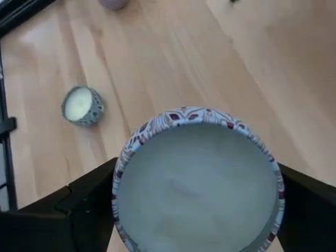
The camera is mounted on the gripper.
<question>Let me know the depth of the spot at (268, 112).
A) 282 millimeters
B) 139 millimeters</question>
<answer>A</answer>
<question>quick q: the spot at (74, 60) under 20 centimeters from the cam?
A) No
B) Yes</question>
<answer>A</answer>
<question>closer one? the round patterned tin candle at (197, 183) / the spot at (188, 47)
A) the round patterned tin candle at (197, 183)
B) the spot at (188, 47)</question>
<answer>A</answer>
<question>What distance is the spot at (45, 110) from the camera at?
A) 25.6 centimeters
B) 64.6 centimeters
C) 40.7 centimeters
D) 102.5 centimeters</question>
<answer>C</answer>
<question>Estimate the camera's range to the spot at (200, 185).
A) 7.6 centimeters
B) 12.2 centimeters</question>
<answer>A</answer>
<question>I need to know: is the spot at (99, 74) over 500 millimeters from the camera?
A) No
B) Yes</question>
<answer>A</answer>
